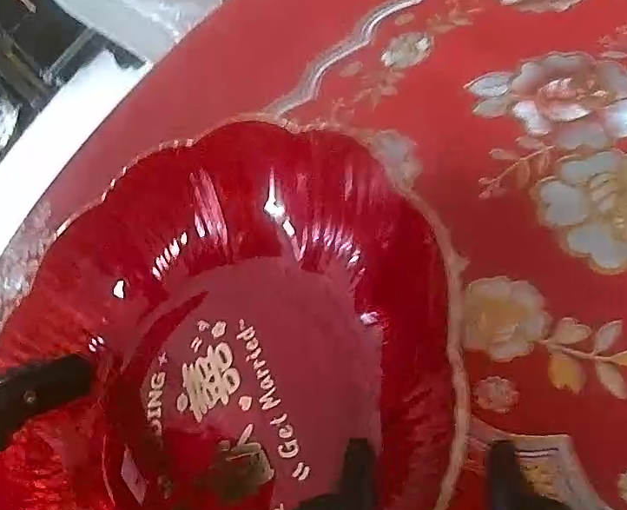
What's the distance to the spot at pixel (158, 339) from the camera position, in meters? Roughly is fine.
0.22 meters
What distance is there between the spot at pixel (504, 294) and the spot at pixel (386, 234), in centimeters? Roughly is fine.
5 centimeters
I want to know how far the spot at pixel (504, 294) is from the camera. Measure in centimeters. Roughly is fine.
16 centimeters
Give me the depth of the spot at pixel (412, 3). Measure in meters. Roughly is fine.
0.28 meters
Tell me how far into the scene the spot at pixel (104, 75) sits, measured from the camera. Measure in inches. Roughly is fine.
97 inches
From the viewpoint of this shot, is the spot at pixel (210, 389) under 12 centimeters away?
Nope
